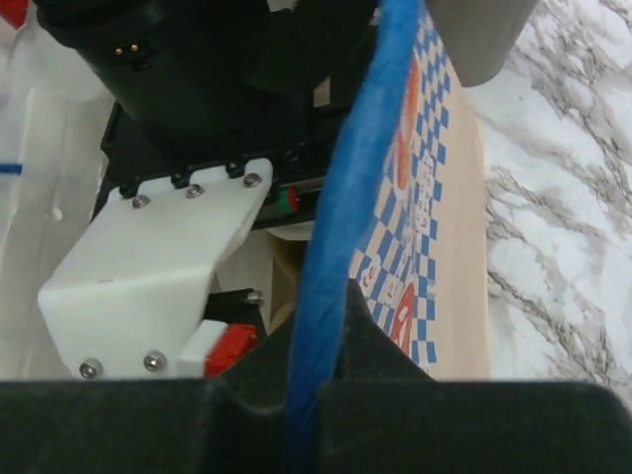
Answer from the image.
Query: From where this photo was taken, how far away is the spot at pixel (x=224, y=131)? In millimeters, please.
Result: 177 mm
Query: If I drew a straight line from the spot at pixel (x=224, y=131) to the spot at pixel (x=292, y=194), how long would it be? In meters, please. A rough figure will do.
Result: 0.03 m
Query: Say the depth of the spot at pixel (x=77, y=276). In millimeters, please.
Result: 150 mm
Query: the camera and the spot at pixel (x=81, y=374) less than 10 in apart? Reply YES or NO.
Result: YES
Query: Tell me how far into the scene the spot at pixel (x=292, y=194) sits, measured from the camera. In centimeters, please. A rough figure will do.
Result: 17 cm
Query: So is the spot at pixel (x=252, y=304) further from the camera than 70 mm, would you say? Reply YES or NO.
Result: YES
